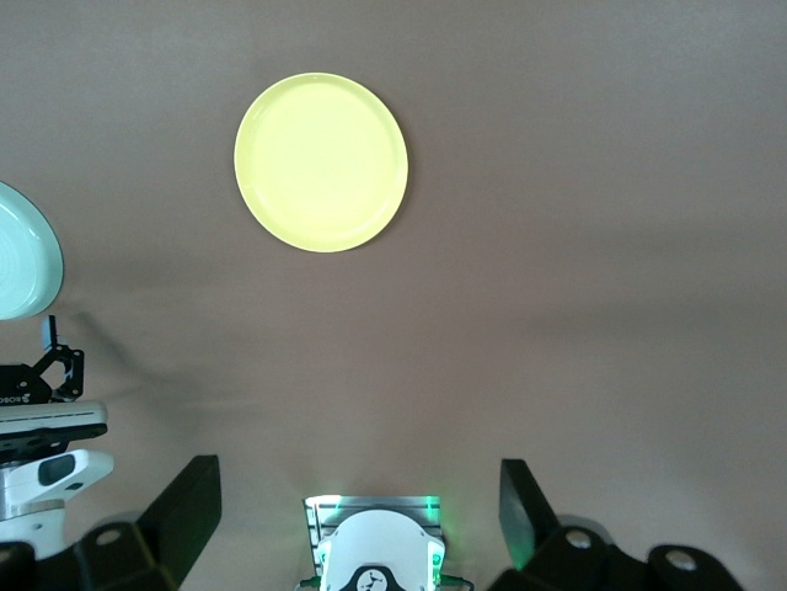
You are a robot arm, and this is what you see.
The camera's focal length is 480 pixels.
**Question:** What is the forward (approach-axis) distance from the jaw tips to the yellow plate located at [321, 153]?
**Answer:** 0.373 meters along the approach axis.

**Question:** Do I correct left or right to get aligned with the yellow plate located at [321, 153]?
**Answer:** Left, that's it.

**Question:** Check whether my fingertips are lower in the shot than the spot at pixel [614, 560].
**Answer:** No.

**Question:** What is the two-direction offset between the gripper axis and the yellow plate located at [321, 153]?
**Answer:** Shift 0.067 meters left and 0.173 meters up.

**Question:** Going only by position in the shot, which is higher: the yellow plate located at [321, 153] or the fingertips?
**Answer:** In the shot, the yellow plate located at [321, 153] appears higher than the fingertips.

